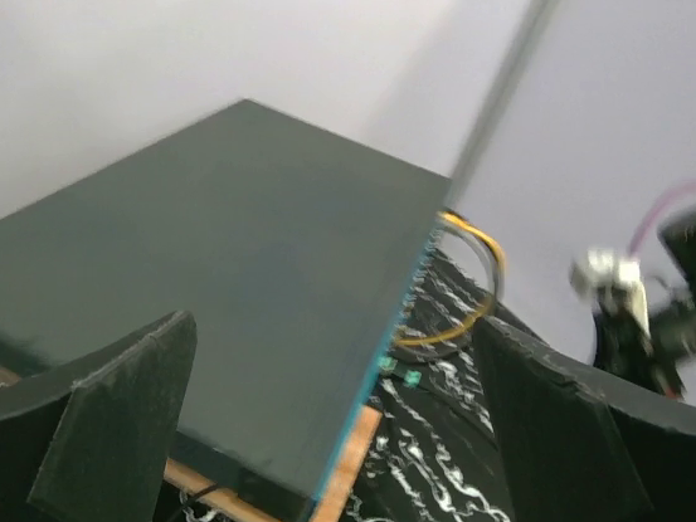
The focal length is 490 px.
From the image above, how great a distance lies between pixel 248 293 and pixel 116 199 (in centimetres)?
14.4

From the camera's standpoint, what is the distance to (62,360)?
273 mm

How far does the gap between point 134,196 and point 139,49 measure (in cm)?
26.0

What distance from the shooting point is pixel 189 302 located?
1.097ft

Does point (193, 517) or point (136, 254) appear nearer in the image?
point (136, 254)

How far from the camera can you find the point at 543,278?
3.332ft

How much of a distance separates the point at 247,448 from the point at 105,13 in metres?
0.50

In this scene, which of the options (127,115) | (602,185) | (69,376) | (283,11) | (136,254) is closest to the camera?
(69,376)

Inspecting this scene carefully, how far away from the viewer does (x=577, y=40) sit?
2.959 ft

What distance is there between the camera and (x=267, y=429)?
0.28 m

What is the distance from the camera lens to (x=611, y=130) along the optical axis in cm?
87.9

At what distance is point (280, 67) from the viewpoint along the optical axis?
69.7cm

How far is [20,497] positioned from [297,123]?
0.59 m

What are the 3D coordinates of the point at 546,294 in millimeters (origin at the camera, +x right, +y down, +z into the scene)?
(410, 70, 1015)

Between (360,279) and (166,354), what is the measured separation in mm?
287

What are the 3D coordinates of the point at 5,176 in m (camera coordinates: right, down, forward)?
(-0.403, -0.099, 0.566)

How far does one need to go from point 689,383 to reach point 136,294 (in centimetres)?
91.4

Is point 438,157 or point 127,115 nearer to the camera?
point 127,115

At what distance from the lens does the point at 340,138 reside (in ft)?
2.02

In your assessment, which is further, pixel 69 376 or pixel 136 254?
pixel 136 254

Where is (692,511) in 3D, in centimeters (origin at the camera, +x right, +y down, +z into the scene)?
(4.3, 3.1, 6.1)

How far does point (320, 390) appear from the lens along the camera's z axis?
0.31 metres

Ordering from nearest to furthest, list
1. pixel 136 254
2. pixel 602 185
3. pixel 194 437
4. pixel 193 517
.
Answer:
pixel 194 437 < pixel 136 254 < pixel 193 517 < pixel 602 185
